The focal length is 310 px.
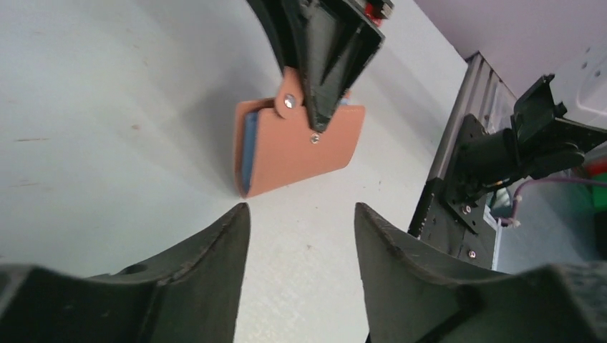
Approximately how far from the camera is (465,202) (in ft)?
1.27

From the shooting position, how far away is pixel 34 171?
0.18 m

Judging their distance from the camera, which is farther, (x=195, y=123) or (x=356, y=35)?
(x=195, y=123)

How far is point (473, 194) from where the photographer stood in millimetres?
394

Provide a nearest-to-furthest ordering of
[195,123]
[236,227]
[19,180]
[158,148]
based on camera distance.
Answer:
[236,227] → [19,180] → [158,148] → [195,123]

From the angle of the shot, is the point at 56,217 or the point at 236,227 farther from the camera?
the point at 56,217

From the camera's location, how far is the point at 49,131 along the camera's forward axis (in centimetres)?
19.1

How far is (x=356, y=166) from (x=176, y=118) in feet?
0.59

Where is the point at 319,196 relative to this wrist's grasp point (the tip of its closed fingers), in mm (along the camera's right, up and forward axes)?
(15, -4, 135)

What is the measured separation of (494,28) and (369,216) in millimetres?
635

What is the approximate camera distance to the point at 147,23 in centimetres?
25.5

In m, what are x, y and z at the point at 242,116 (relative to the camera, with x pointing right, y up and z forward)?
(-0.041, 0.036, 0.200)

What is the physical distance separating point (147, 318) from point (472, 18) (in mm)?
707

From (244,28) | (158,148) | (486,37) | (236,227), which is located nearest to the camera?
(236,227)

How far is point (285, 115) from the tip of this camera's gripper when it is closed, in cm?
8.4

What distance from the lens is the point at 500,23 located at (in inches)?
22.26

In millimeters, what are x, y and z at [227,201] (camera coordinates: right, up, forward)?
(-59, -22, 236)

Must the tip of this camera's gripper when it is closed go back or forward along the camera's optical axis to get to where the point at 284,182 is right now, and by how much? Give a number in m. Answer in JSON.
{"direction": "forward", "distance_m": 0.098}

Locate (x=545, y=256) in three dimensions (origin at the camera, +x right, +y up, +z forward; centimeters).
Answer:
(36.5, -12.8, 46.3)

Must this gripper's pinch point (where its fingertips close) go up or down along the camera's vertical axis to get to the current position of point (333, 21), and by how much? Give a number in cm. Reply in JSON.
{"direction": "up", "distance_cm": 11.6}

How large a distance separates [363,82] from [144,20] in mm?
243

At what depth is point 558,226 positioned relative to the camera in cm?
52.3

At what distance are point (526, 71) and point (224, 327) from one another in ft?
2.37

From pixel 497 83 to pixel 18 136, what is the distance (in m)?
0.71

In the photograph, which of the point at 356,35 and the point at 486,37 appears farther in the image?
the point at 486,37

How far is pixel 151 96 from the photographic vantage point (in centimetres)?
23.4

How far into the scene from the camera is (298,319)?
0.23m
